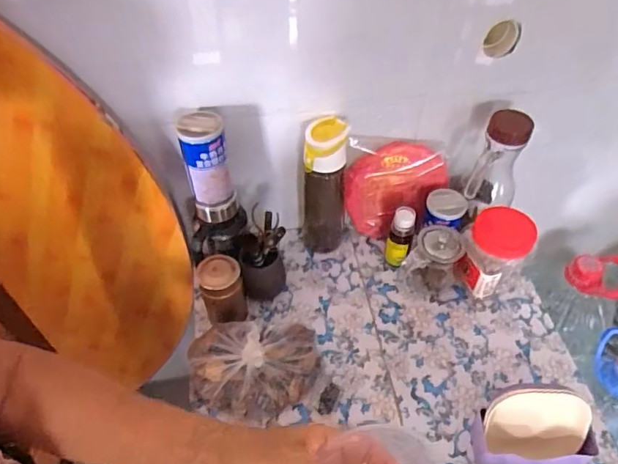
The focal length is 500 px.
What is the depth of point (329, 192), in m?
0.82
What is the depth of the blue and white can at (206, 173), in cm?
76.4
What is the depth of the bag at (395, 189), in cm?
90.1
